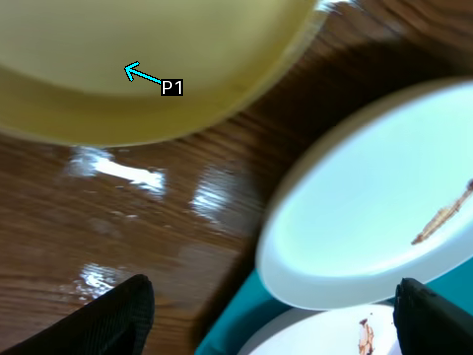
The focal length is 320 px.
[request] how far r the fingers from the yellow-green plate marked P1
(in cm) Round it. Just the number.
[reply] 12
